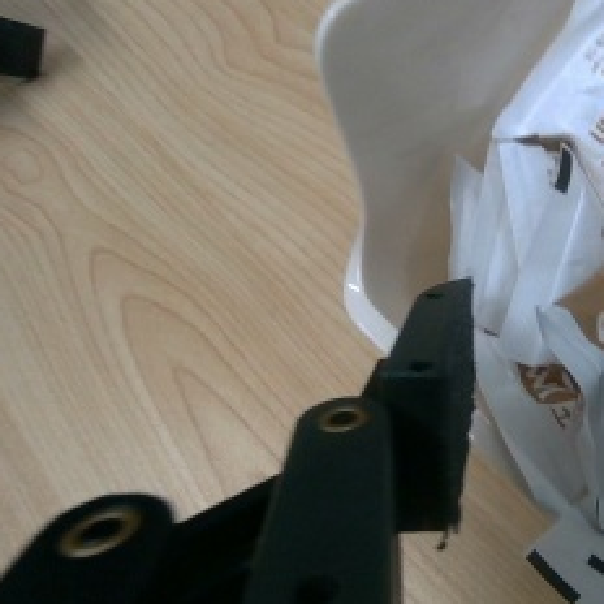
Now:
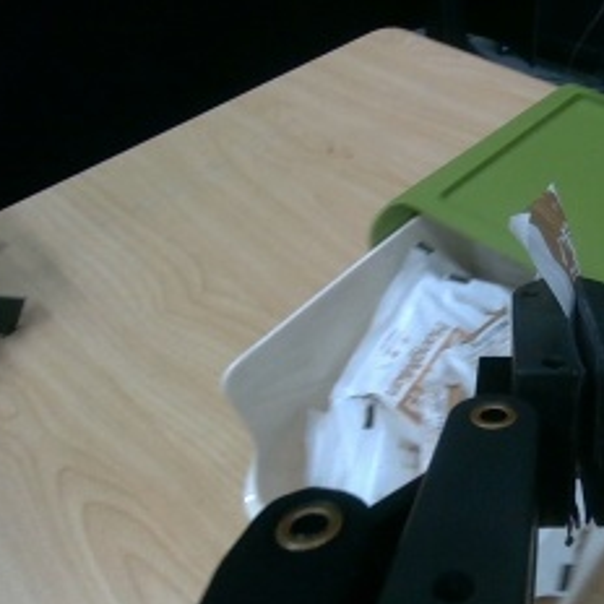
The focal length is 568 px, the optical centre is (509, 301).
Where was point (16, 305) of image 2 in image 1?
[35, 37]
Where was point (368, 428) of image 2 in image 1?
[558, 189]
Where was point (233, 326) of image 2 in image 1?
[315, 89]
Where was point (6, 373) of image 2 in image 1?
[27, 127]
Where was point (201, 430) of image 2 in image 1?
[274, 217]
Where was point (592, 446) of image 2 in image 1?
on the gripper
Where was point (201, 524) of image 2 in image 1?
[275, 338]
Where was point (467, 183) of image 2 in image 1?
out of view
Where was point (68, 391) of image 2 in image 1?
[103, 155]
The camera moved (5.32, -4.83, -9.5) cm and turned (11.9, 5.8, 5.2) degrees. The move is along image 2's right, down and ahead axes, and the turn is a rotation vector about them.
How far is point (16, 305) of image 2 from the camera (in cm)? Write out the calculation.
Same point in image 1: (35, 37)
Lens distortion: small
Corrected for the turn = (35, 37) rotated by (-11.9, -5.8, -5.2) degrees = (-52, 198)
Parallax in y = 198 − 305 = -107 px
Pixels from centre = 198 − 301 = -103 px
Depth = (focal length × move down − pixels from centre × move ahead) ÷ parallax = (568 × (-4.83) − (-103) × (-9.5)) ÷ (-107) = (-2743.44 − 978.5) ÷ (-107) = -3721.94 ÷ (-107) = 34.8 cm
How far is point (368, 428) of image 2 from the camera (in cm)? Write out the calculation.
Same point in image 1: (558, 189)
Lens distortion: small
Corrected for the turn = (558, 189) rotated by (-11.9, -5.8, -5.2) degrees = (495, 307)
Parallax in x = 495 − 368 = 127 px
Pixels from centre = 495 − 509 = -14 px
Depth = (focal length × move right − pixels from centre × move ahead) ÷ parallax = (568 × 5.32 − (-14) × (-9.5)) ÷ 127 = (3021.76 − 133) ÷ 127 = 2888.76 ÷ 127 = 22.7 cm
